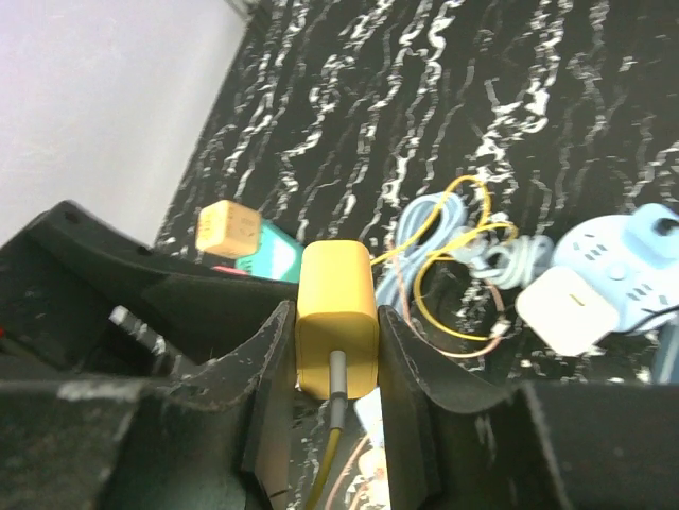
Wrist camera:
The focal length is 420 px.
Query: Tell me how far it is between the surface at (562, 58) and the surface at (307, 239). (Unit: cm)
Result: It comes to 35.6 centimetres.
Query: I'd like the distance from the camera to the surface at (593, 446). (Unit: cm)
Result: Approximately 3.1 centimetres.
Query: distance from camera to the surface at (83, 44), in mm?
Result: Maybe 597 millimetres.
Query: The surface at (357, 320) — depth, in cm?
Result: It's roughly 12.9 centimetres from the lens.
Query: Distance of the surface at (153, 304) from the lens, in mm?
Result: 190 millimetres, roughly.
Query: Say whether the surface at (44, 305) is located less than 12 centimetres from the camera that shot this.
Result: nope
